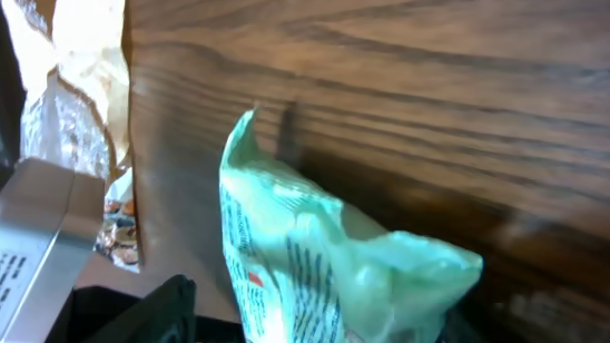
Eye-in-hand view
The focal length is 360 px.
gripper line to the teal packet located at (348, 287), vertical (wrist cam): up by 0.6 inches
